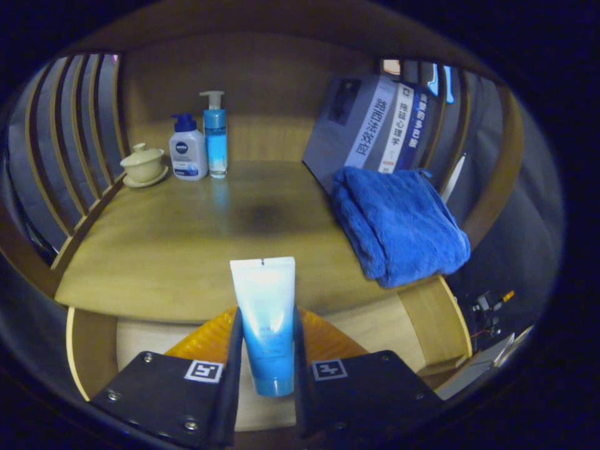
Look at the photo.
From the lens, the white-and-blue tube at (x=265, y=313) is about 11.4 centimeters away.
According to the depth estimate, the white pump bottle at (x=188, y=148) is 27.0 centimeters from the camera.
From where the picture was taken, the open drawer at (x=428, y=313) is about 26.1 centimeters away.
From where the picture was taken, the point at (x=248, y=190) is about 31.7 centimeters away.
